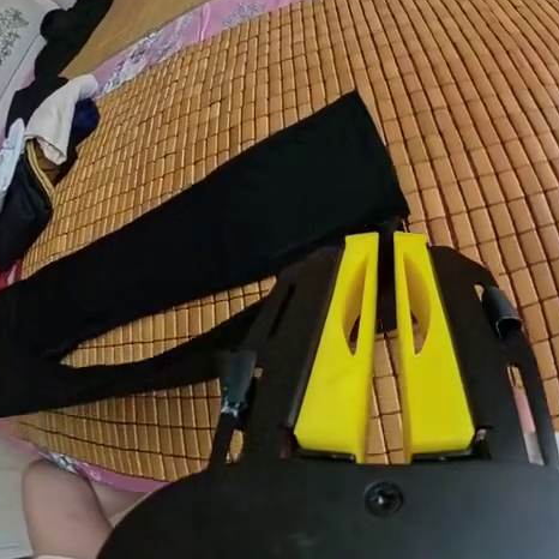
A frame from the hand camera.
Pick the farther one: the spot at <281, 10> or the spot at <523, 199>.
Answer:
spot at <281, 10>
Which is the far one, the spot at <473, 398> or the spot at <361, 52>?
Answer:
spot at <361, 52>
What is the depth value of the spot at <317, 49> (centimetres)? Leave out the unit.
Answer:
49.5
